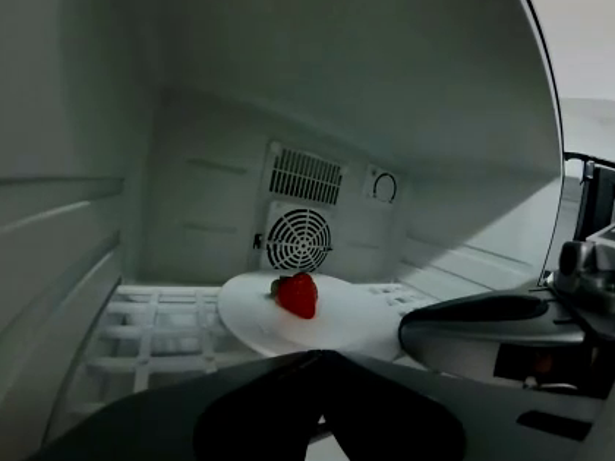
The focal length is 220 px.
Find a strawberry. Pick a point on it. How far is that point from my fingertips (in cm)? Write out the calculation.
Where the fingertips would meet: at (337, 347), depth ≈ 11.0 cm
Strawberry: at (297, 294), depth ≈ 16.4 cm
Forward = object depth - fingertip depth = 16.4 - 11.0 = 5.4 cm
Right of the fingertips ≈ -2.6 cm
Down from the fingertips ≈ -1.6 cm
Straight-line distance = √(forward² + right² + down²) = √(5.4² + (-2.6)² + (-1.6)²) = 6.2 cm
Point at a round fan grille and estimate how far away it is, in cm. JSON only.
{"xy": [300, 239], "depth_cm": 23.8}
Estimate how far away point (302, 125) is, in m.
0.209
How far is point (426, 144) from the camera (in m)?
0.203
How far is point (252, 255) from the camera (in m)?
0.224
